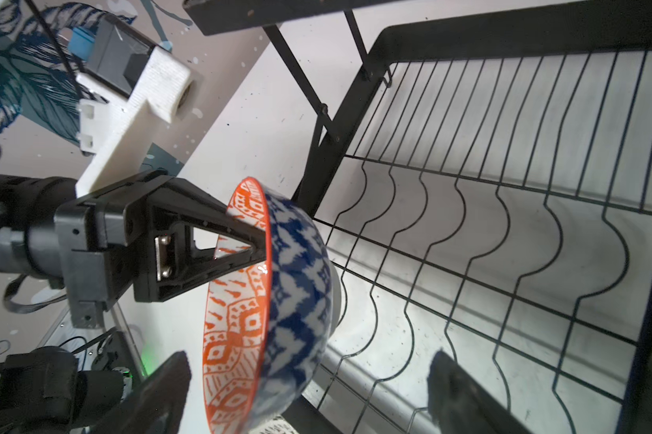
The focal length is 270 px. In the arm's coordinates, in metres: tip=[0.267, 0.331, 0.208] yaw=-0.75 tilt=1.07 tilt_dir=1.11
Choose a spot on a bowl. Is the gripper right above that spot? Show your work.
Bowl: at (292, 287)
Where the gripper would land: (401, 372)
Gap right in the picture ~ -0.001 m
Gap up in the picture ~ 0.025 m
Picture right, in the arm's axes = (cos(yaw), sin(yaw)) = (cos(-0.75), sin(-0.75)) = (0.732, -0.682)
Picture up, in the arm's axes = (-sin(yaw), cos(yaw)) = (0.682, 0.732)
Move = gap right * picture right + gap up * picture up = -0.001 * (0.732, -0.682) + 0.025 * (0.682, 0.732) = (0.016, 0.019) m
Goal = tip + move = (0.267, 0.331) + (0.016, 0.019) = (0.283, 0.350) m
Distance to move = sqrt(0.016**2 + 0.019**2) = 0.025 m
Lined up (within 0.02 m)? 0.025 >= 0.02, so no
